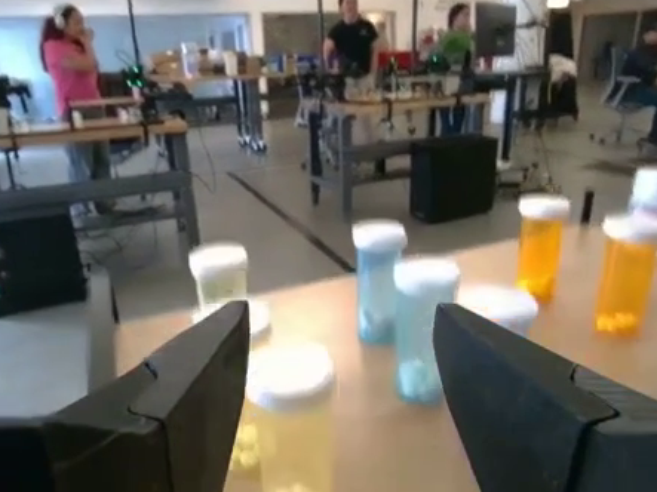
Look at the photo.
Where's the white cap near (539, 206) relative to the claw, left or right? right
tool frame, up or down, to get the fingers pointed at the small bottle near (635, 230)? down
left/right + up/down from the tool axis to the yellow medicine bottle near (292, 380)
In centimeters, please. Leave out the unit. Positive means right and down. -1.4, 3.3
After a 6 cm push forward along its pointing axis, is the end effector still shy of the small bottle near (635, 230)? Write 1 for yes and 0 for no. 1
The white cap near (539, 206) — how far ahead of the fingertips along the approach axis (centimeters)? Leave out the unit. 17.7
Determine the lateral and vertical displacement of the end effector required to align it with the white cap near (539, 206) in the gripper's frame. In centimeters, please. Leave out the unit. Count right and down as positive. 12.6, 2.1
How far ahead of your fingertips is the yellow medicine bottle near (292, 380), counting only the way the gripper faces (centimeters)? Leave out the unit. 2.5
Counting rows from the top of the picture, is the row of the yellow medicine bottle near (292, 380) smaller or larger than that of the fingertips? larger
